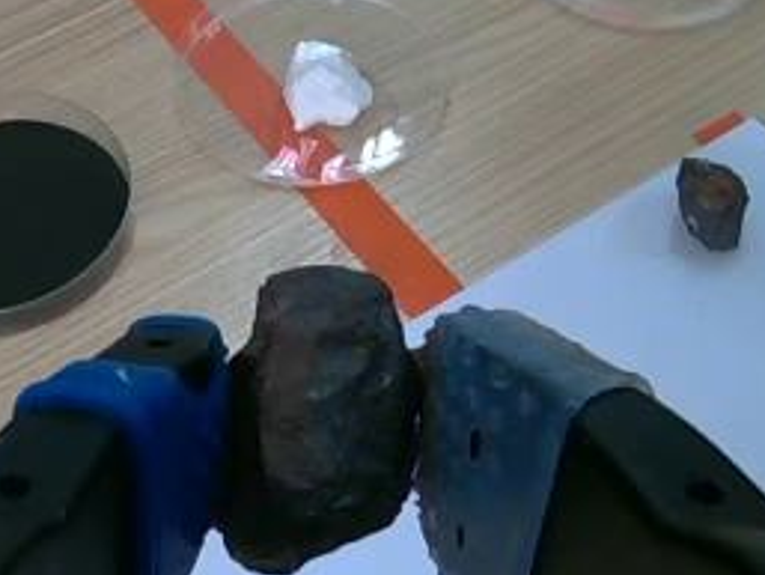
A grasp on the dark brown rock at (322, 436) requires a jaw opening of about 23 millimeters.
